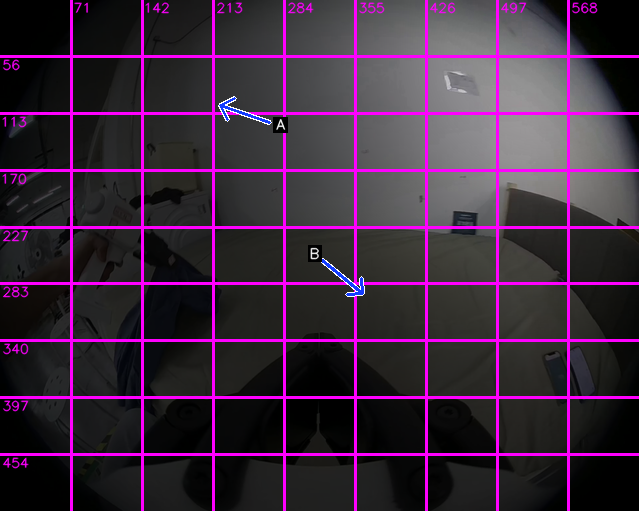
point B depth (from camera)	50.3 cm
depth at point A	112.4 cm
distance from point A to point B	180.5 cm
